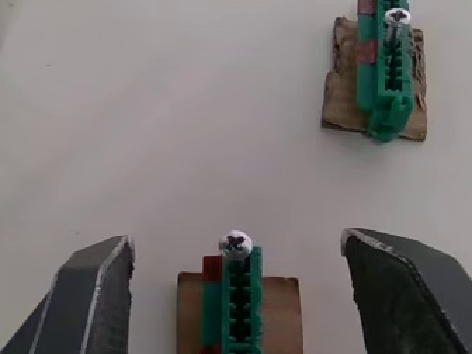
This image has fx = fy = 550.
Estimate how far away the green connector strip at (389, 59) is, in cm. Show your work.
Real size ≈ 1.3 cm
Opposite edges: (359, 62), (411, 58)
Size in the image = sqrt((411 - 359)^2 + (62 - 58)^2) = 52 px
Depth = focal length * real size / size in the image = 550 * 1.3 / 52 = 13.8 cm
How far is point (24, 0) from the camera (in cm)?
18.0
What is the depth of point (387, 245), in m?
0.083
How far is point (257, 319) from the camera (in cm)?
10.6
